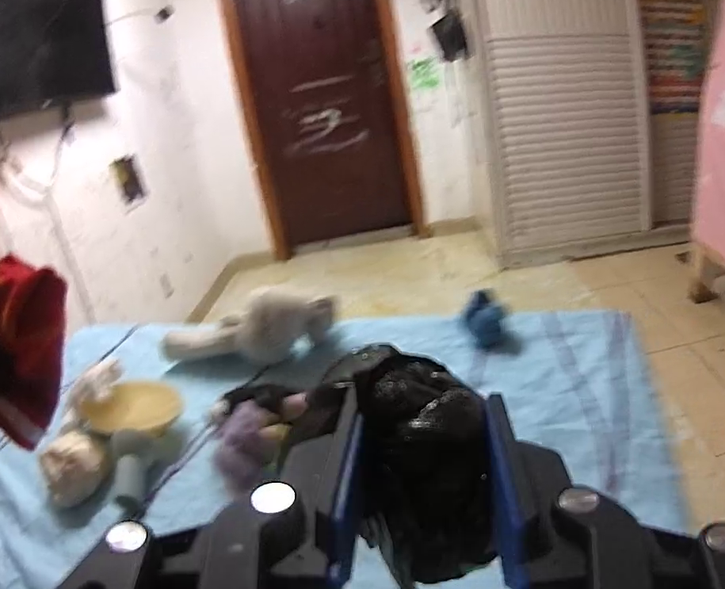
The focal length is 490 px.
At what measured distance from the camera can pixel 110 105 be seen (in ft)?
5.512

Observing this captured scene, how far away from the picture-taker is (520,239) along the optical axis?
209.6cm

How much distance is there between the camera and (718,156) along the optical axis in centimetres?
125.3

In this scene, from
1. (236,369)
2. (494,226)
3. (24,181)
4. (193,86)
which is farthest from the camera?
(193,86)

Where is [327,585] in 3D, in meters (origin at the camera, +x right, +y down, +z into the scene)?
(-0.007, 0.046, 0.068)

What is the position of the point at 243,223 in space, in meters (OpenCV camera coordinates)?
(-0.695, -0.410, 2.764)

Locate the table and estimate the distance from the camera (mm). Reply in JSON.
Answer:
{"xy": [581, 396], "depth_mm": 263}

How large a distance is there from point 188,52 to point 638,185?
7.905ft

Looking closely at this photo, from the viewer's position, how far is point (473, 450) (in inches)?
4.00

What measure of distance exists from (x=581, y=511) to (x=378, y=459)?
1.89 inches

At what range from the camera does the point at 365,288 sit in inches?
89.75

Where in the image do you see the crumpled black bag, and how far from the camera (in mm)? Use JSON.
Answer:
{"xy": [428, 476], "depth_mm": 101}

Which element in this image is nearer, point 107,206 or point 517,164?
point 107,206

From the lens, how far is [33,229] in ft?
4.013

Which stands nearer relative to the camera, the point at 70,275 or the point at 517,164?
the point at 70,275

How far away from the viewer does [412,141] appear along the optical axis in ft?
8.214

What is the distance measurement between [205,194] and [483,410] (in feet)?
8.954

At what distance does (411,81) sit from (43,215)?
1872mm

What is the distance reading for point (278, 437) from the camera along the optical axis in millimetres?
226
